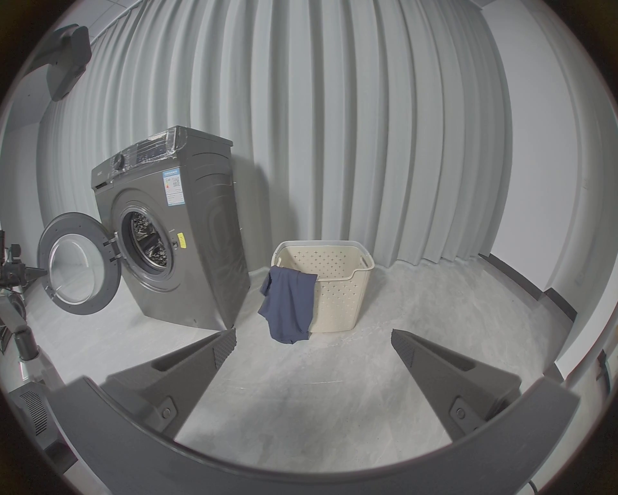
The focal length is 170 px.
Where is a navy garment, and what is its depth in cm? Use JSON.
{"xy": [286, 308], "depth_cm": 58.8}
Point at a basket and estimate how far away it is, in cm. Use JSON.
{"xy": [342, 265], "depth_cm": 83.1}
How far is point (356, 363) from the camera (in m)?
0.57
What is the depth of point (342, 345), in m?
0.66
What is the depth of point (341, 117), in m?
0.76
